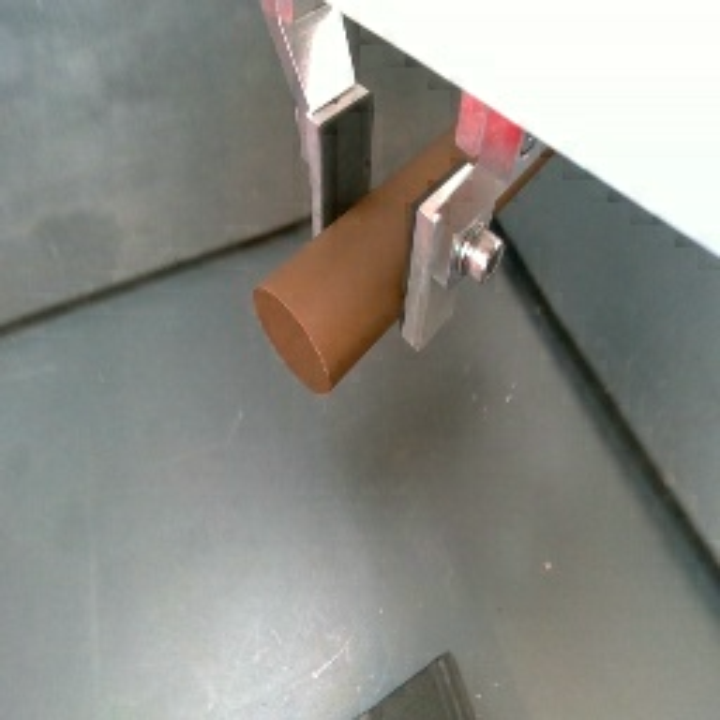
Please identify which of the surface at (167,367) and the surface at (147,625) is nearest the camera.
The surface at (147,625).
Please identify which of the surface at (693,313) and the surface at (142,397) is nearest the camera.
The surface at (693,313).
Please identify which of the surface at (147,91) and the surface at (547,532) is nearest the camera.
The surface at (547,532).
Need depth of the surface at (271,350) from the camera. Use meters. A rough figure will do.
0.24m.
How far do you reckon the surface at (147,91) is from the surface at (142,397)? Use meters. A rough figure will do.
0.13m.
